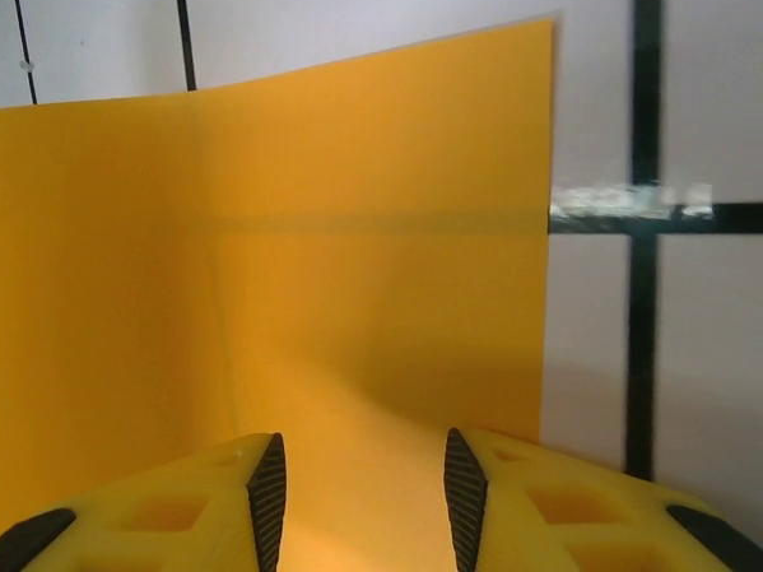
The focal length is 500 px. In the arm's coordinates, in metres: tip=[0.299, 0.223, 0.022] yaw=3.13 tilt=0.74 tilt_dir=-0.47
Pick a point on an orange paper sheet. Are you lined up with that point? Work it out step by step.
Orange paper sheet: at (302, 254)
Spot straight below the gripper: (402, 433)
Gap right in the picture ≈ -0.024 m
Gap up in the picture ≈ 0.035 m
Picture right, in the arm's axes = (cos(yaw), sin(yaw)) = (cos(3.13), sin(3.13)) = (-1.000, 0.012)
Picture up, in the arm's axes = (-sin(yaw), cos(yaw)) = (-0.012, -1.000)
Move = gap right × picture right + gap up × picture up = -0.024 × (-1.000, 0.012) + 0.035 × (-0.012, -1.000) = (0.024, -0.035) m
Target = tip + move = (0.299, 0.223) + (0.024, -0.035) = (0.323, 0.188) m
Length of the move = √(0.024² + (-0.035)²) = 0.042 m
Lined up (within 0.02 m)? 0.042 ≥ 0.02, so no
